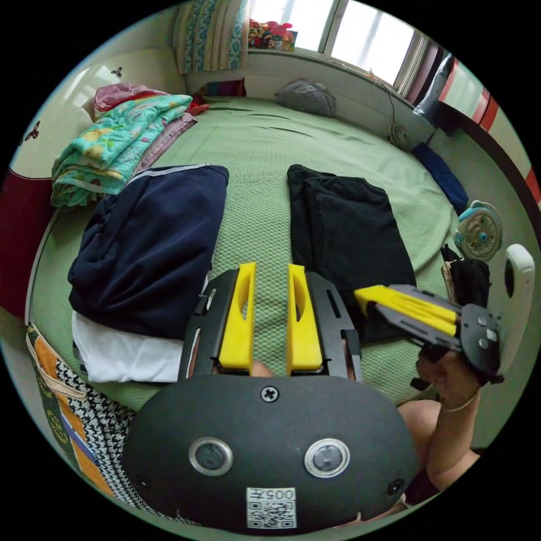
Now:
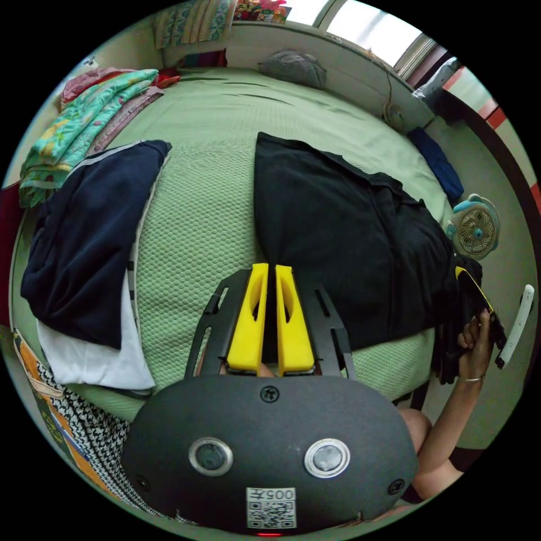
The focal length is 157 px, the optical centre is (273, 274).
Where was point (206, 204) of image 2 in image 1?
[269, 223]
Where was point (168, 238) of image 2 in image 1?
[241, 247]
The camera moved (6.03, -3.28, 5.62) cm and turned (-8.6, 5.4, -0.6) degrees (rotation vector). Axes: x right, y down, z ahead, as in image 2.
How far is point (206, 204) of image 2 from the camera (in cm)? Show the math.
Same point in image 1: (269, 223)
Lens distortion: too large to triangulate
Depth ≈ 18.6 cm
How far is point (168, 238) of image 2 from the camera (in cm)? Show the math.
Same point in image 1: (241, 247)
Lens distortion: too large to triangulate
Depth ≈ 16.7 cm
